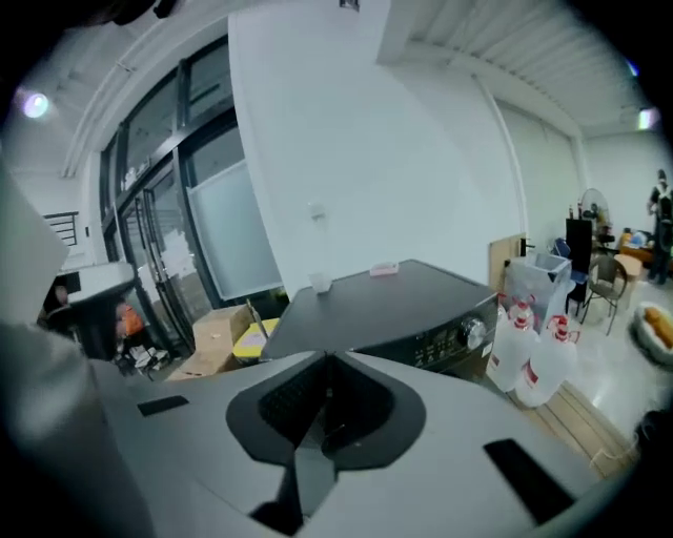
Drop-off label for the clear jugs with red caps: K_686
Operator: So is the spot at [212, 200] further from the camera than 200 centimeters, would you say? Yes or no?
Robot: No
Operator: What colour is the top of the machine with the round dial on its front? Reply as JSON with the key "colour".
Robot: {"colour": "black"}
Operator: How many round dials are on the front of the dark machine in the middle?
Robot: Just one
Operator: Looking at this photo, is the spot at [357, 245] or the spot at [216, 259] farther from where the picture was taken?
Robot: spot at [216, 259]
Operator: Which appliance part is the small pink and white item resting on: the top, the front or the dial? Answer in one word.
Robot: Top
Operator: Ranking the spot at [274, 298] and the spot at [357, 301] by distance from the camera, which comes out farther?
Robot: spot at [274, 298]
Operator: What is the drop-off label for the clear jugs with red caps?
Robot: K_686
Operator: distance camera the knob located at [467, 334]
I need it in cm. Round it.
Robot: 25
